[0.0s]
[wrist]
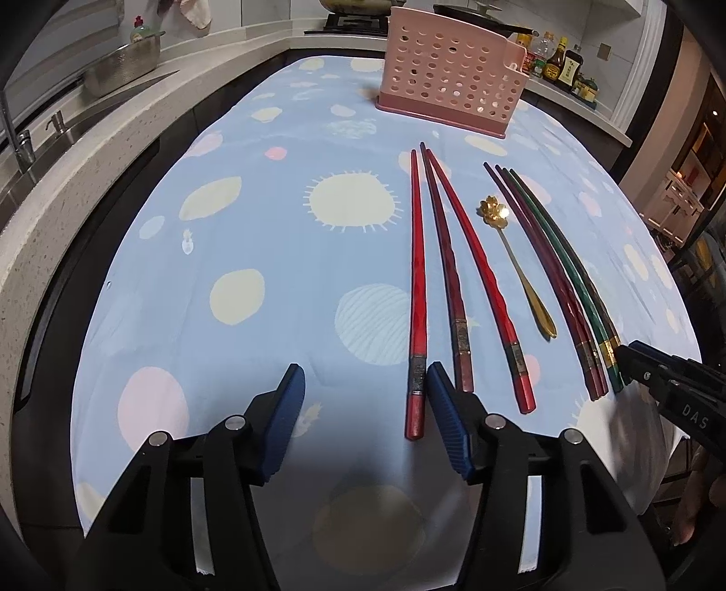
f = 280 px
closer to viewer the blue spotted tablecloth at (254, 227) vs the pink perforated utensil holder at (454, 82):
The blue spotted tablecloth.
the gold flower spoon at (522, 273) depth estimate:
0.170 meters.
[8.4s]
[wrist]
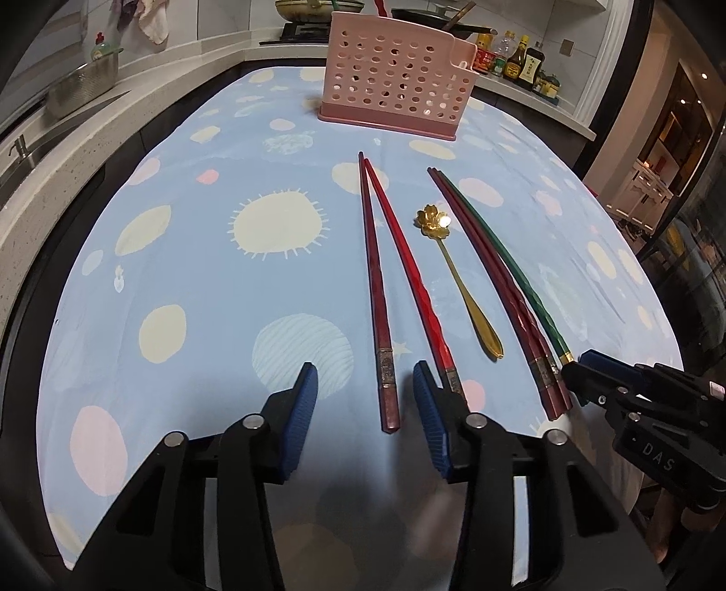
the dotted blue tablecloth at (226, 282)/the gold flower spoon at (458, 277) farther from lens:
The gold flower spoon.
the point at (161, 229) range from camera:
0.157 meters.
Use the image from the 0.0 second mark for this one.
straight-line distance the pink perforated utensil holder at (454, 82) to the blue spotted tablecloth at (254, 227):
0.289 meters.
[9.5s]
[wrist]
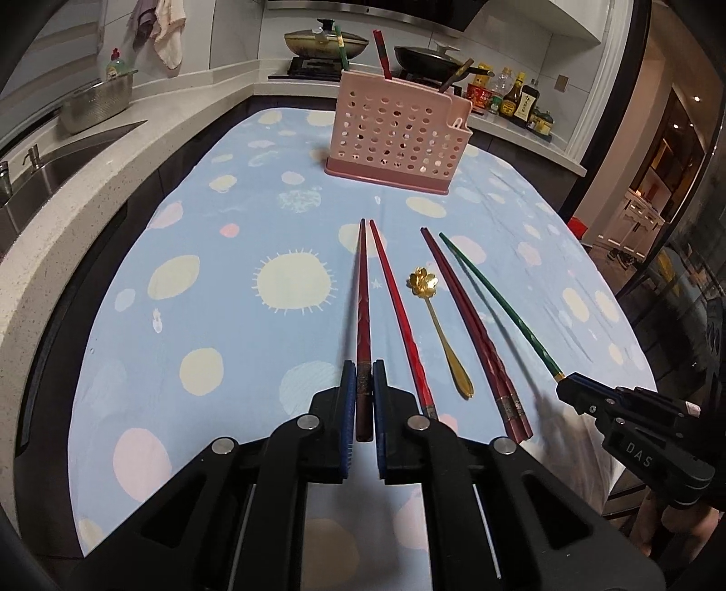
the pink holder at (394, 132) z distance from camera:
0.308 meters.
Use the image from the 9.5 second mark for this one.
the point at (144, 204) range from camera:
0.269 meters.
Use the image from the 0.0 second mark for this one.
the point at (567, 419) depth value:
0.116 meters.
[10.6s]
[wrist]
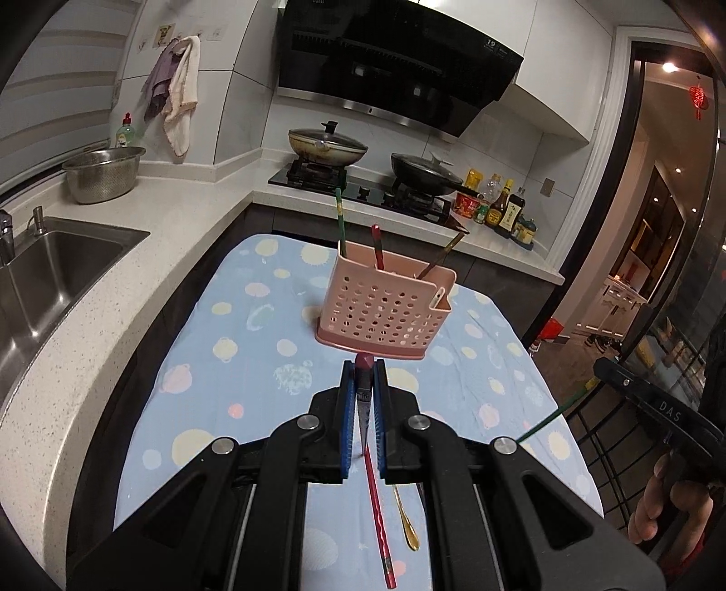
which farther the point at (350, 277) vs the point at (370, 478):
The point at (350, 277).
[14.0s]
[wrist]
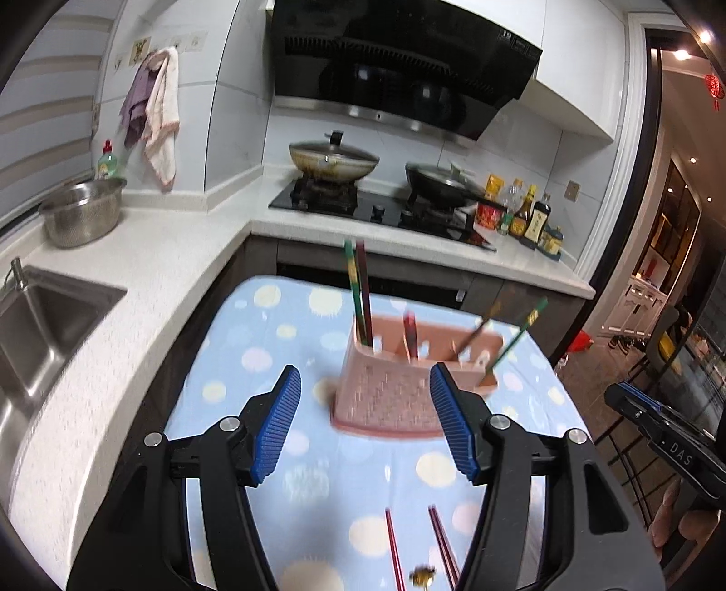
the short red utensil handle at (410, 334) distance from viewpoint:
0.245 meters.
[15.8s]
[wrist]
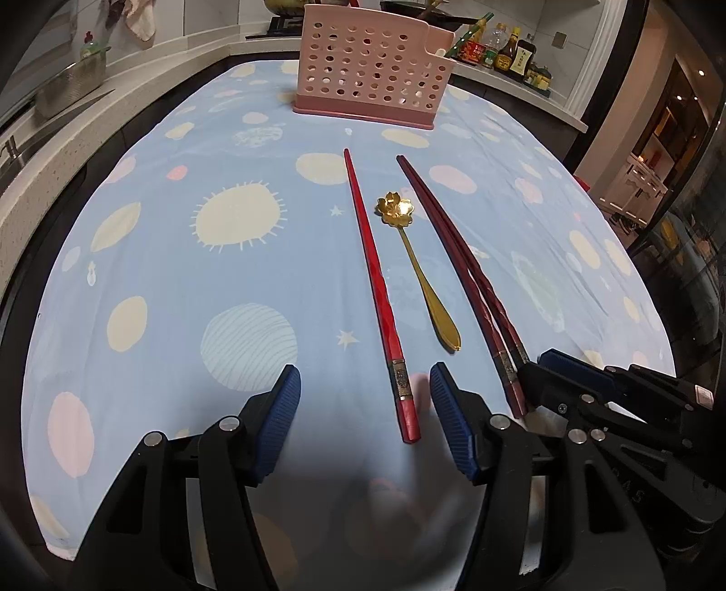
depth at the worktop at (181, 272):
0.139 meters.
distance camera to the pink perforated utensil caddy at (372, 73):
0.244 meters.
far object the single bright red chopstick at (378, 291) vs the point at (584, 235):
The point at (584, 235).
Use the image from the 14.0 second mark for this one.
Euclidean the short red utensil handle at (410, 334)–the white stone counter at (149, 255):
0.503 meters.
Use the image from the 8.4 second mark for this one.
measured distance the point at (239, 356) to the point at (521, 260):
0.207 meters.
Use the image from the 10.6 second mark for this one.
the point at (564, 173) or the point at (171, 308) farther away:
The point at (564, 173).
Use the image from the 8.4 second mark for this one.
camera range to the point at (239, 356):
0.123 meters.
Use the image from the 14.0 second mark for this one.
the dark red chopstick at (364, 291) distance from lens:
0.269 meters.
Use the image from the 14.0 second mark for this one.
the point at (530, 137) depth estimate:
1.070 meters.
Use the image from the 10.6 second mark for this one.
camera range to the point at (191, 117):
0.579 meters.
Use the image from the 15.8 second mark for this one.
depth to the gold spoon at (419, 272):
0.168 meters.
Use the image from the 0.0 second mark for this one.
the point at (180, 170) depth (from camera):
0.192 meters.
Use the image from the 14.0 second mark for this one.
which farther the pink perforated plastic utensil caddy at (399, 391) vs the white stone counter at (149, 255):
The white stone counter.
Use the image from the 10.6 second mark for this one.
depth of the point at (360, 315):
0.388 meters.
